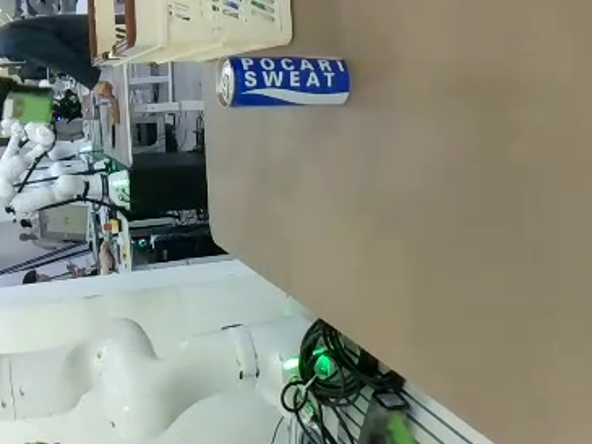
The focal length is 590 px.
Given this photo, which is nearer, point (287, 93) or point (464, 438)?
point (287, 93)

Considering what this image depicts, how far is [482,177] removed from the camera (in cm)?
44.3

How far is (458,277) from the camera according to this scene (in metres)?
0.480

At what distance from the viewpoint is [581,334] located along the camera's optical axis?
0.361 meters

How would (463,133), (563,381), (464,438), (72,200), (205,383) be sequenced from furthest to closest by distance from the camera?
(72,200) → (205,383) → (464,438) → (463,133) → (563,381)

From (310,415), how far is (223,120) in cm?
52.4

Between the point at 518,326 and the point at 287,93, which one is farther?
the point at 287,93

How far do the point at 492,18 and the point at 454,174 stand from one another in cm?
13.1

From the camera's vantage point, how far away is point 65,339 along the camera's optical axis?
5.952 ft

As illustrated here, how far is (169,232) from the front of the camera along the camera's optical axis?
3549mm

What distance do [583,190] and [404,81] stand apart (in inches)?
8.52

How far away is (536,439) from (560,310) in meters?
0.104

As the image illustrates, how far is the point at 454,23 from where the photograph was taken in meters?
0.446

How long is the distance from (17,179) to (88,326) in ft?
4.822

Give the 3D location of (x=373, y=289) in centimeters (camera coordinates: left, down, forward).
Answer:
(-8.2, 6.9, 60.3)

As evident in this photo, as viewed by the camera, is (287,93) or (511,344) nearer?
(511,344)

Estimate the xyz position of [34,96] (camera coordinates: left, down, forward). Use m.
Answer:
(0.219, -0.112, 0.456)

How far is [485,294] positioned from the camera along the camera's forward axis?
0.448m

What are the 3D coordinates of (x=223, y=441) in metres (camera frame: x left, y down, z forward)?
(0.275, 0.861, 2.159)

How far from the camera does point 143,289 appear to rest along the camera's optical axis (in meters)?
1.919

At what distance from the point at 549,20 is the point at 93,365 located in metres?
0.794

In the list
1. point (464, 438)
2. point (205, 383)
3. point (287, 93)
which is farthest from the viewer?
point (205, 383)

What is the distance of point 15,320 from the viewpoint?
5.665 ft
